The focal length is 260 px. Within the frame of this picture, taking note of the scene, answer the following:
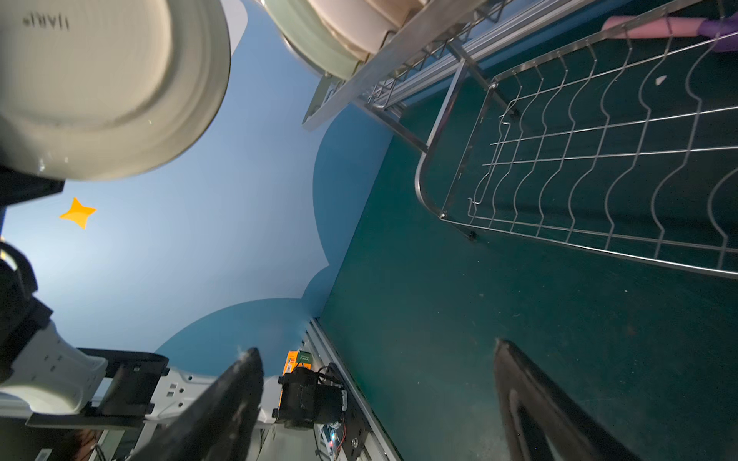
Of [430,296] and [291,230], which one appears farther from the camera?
[291,230]

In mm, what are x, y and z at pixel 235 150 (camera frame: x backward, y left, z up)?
(-698, 368, 155)

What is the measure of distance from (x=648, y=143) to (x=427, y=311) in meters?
0.366

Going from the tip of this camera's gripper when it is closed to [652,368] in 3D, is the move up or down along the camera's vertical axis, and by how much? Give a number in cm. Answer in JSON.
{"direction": "down", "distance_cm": 8.3}

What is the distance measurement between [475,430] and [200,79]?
0.462 meters

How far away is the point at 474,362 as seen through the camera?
363 mm

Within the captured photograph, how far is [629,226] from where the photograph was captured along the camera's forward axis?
0.283 m

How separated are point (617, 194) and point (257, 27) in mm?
842

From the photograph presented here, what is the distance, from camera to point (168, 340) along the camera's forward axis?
2.167 ft

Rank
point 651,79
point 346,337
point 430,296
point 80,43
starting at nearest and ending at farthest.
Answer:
point 80,43, point 651,79, point 430,296, point 346,337

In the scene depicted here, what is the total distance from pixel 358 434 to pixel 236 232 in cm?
53.6

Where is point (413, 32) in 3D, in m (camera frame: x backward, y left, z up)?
(-0.109, -0.018, 0.070)

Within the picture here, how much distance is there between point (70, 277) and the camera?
569 millimetres

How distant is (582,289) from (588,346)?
57mm

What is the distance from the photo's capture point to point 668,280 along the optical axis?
0.803 feet

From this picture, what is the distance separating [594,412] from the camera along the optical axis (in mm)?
251

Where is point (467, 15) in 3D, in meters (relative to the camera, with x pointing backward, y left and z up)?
(-0.094, -0.035, 0.066)

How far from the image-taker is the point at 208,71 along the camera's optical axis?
0.663ft

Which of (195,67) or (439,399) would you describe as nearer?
(195,67)

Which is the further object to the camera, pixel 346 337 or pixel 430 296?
pixel 346 337

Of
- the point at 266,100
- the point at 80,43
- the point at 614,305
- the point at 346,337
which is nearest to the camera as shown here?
the point at 80,43

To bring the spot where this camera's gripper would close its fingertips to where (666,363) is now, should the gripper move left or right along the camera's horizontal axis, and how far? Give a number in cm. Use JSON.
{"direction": "right", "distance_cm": 26.0}

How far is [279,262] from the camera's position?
77.4 centimetres

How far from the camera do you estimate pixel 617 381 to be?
0.247 metres

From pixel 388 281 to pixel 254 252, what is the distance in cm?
40.3

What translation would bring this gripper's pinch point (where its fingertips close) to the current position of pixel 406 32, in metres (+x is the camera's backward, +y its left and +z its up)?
(-0.016, -0.016, 0.122)

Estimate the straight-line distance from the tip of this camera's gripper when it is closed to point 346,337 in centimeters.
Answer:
60.3
